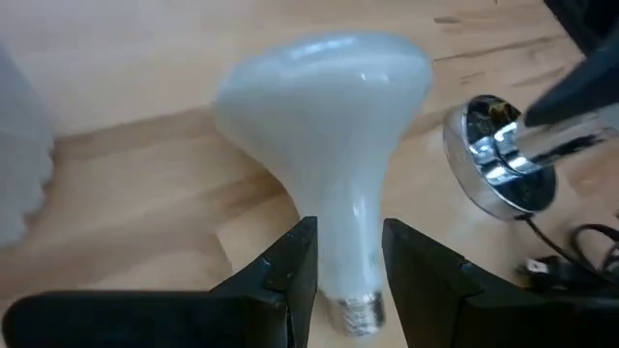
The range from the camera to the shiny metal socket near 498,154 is 217 mm.
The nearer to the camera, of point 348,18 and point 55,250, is point 55,250.
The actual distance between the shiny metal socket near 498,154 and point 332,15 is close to 157 mm.
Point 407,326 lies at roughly 81 mm from the camera.
